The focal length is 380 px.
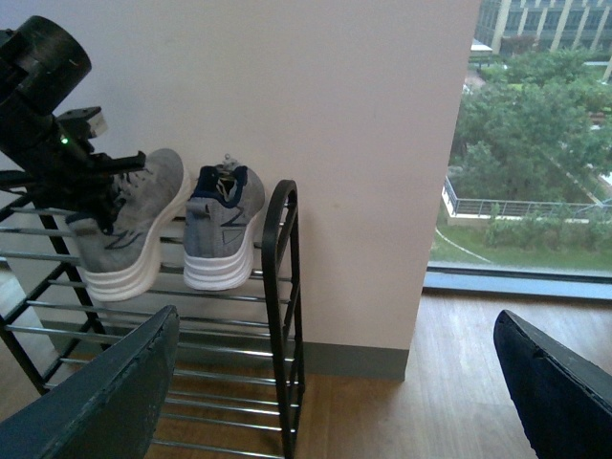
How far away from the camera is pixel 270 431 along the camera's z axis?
828 millimetres

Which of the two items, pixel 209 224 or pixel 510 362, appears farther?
pixel 209 224

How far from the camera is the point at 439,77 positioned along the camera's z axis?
0.508 m

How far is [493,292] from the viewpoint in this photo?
1.206 metres

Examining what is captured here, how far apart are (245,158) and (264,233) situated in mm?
217

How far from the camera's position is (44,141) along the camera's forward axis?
1.083 feet

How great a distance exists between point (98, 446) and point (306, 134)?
0.534 meters

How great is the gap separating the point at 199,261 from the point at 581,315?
3.854ft

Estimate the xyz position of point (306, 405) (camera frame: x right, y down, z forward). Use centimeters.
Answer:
(0.0, 39.9, 88.0)

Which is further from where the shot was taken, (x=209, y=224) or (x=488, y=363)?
(x=488, y=363)

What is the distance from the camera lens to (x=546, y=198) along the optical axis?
1.064m

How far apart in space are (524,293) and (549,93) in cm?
60.9

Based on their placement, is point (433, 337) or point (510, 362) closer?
point (510, 362)

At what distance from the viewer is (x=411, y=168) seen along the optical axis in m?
0.584

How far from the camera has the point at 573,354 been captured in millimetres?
81

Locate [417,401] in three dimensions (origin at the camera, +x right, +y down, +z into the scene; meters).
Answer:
(0.260, 0.391, 0.886)

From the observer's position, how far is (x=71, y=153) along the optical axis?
351 millimetres

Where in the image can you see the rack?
(277, 249)
